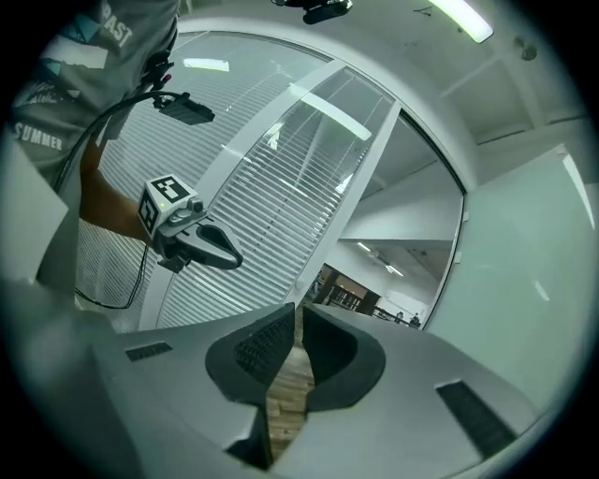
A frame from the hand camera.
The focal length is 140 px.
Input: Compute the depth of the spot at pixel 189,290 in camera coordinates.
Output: The spot at pixel 189,290 sits about 17.2 inches away.
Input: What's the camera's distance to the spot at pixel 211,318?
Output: 18.0 inches or so.
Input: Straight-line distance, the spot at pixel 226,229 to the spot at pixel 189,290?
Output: It's about 15.6 inches.
